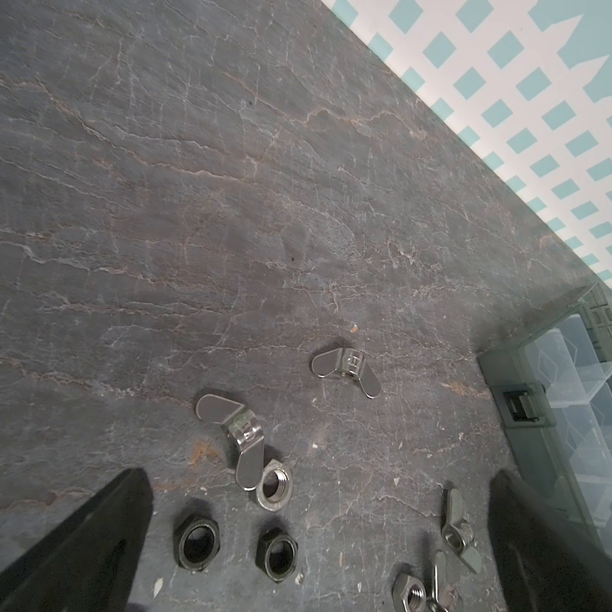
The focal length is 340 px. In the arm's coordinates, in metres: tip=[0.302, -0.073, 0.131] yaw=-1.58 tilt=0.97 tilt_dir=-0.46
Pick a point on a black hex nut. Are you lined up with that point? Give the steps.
Black hex nut: pixel (198, 534)
Going straight down, the gripper lands at: (192, 468)
Error right in the image ~ 0.004 m
Error up in the image ~ -0.029 m
Image right, in the arm's axes = (cos(yaw), sin(yaw)) = (cos(-1.58), sin(-1.58)) = (-0.009, -1.000)
Image up, in the arm's axes = (-sin(yaw), cos(yaw)) = (1.000, -0.009)
Move = error right * image right + error up * image up = 0.004 * (-0.009, -1.000) + (-0.029) * (1.000, -0.009) = (-0.029, -0.004) m
New position = tip + move = (0.302, -0.073) + (-0.029, -0.004) = (0.273, -0.077) m
Distance to move = sqrt((-0.029)**2 + (-0.004)**2) = 0.029 m
Lined up (within 0.02 m)? 0.029 >= 0.02, so no
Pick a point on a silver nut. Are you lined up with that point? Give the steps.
Silver nut: pixel (273, 491)
Going straight down, the gripper lands at: (192, 468)
Error right in the image ~ 0.049 m
Error up in the image ~ -0.015 m
Image right, in the arm's axes = (cos(yaw), sin(yaw)) = (cos(-1.58), sin(-1.58)) = (-0.009, -1.000)
Image up, in the arm's axes = (-sin(yaw), cos(yaw)) = (1.000, -0.009)
Move = error right * image right + error up * image up = 0.049 * (-0.009, -1.000) + (-0.015) * (1.000, -0.009) = (-0.015, -0.049) m
New position = tip + move = (0.302, -0.073) + (-0.015, -0.049) = (0.287, -0.122) m
Distance to move = sqrt((-0.015)**2 + (-0.049)**2) = 0.051 m
Lined up (within 0.02 m)? 0.051 >= 0.02, so no
